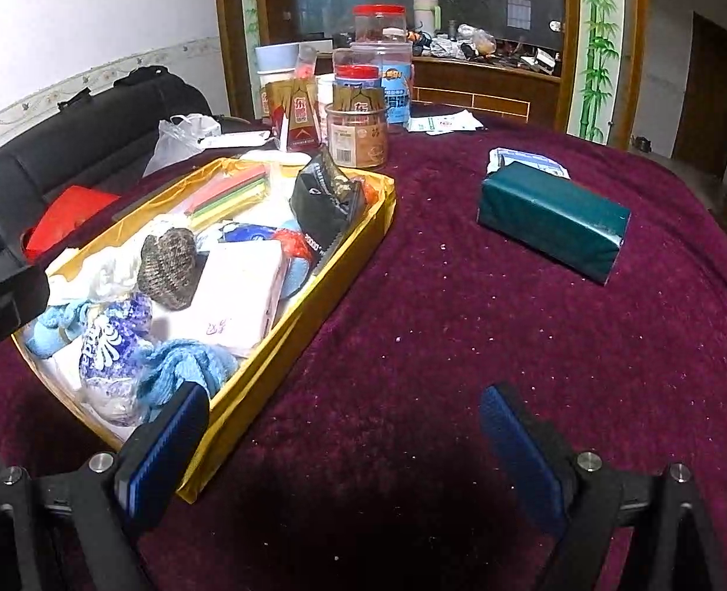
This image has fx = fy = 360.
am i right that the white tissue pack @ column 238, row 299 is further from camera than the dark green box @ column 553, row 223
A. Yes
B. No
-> B
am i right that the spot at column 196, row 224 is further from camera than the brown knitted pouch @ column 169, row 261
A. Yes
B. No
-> A
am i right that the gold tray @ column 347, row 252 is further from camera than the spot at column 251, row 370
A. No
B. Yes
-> B
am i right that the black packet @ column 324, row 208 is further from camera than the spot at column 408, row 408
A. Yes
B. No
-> A
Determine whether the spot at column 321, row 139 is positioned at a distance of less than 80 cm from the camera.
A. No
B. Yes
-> B
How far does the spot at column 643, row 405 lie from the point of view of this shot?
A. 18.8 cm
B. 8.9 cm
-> A
